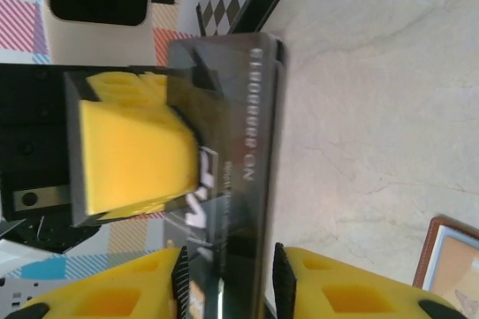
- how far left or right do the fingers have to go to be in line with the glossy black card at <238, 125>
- 2 mm to the right
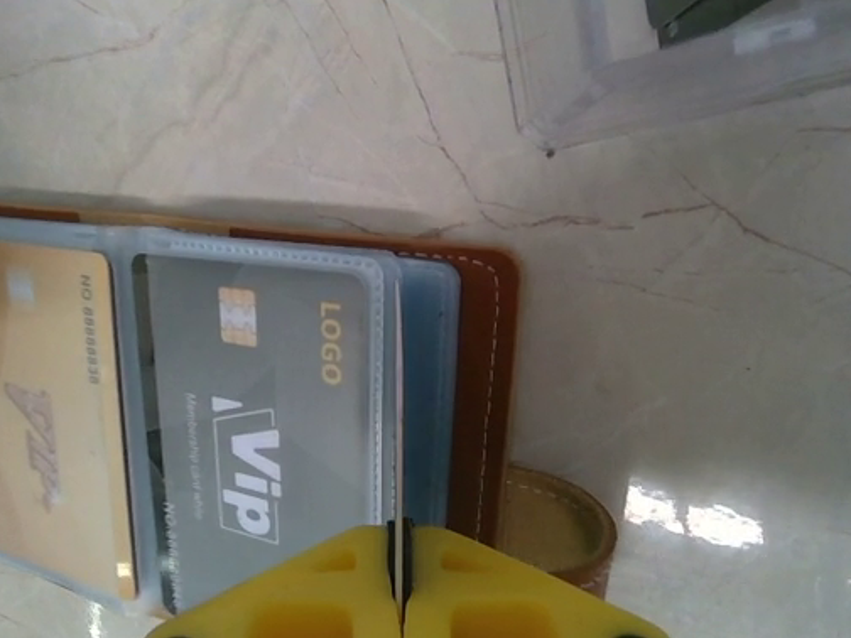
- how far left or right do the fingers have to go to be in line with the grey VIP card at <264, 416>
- 27 mm to the left
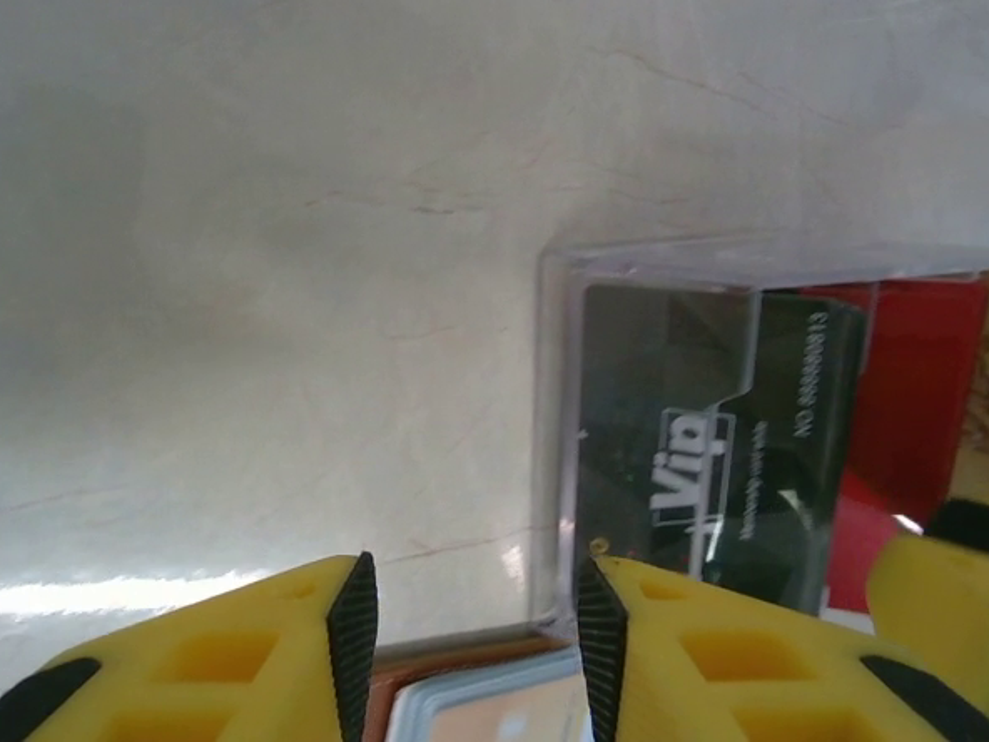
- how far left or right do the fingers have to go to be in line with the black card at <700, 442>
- 51 mm to the right
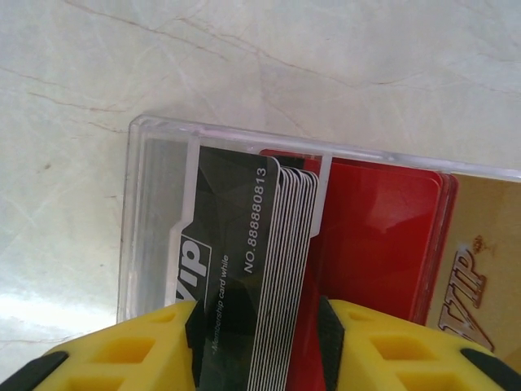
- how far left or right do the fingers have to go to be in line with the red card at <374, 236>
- 31 mm to the right
